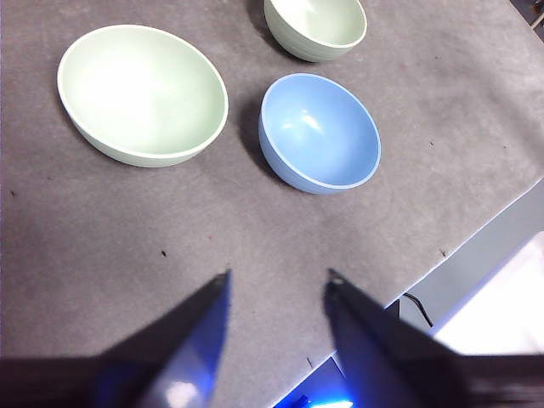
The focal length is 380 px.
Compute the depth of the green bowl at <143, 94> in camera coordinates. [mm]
Somewhere near 383 mm.
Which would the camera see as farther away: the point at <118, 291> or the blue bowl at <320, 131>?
That would be the blue bowl at <320, 131>.
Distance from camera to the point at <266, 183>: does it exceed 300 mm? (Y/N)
Y.
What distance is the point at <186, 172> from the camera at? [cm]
Around 37.6 cm.
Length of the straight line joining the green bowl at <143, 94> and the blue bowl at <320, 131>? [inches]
About 7.7 in apart.
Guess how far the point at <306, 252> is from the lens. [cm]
About 39.1 cm from the camera.
